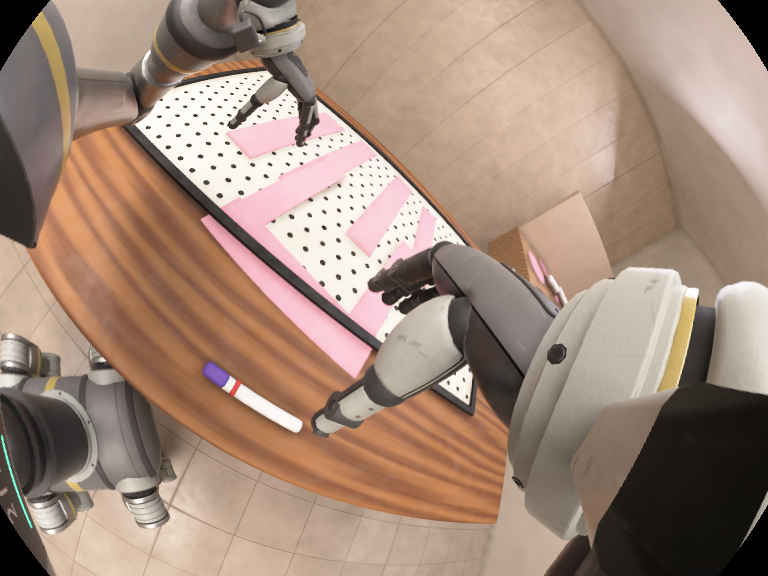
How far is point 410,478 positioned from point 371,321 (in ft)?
1.38

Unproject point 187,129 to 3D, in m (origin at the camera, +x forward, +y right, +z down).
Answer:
(0.487, -0.529, -0.427)

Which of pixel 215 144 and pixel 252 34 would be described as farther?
pixel 215 144

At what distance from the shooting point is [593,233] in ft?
5.34

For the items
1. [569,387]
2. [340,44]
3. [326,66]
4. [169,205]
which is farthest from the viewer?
[326,66]

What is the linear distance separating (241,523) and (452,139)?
299.4 cm

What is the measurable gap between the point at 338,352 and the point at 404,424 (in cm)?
25.3

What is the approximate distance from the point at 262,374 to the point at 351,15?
2.74 meters

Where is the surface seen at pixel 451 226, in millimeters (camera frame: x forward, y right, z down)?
(1263, 334, -304)

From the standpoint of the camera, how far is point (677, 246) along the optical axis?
158.4cm

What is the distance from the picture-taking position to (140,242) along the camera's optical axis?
1.153 ft

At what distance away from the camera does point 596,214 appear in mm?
2052

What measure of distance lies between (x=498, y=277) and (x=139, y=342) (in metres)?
0.50

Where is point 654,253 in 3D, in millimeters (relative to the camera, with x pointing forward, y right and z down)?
(1846, 3022, -385)

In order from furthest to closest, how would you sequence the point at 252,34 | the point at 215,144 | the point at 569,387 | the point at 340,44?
the point at 340,44 → the point at 215,144 → the point at 252,34 → the point at 569,387

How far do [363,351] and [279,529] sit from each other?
1.03 m

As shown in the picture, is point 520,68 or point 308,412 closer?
point 308,412

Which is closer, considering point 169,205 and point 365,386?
point 365,386

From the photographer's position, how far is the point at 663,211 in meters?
1.64

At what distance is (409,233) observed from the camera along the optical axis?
975 millimetres

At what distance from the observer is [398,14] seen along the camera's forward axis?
1.37 m

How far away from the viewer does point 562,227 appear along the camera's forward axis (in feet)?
5.60

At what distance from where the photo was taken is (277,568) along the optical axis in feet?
2.11
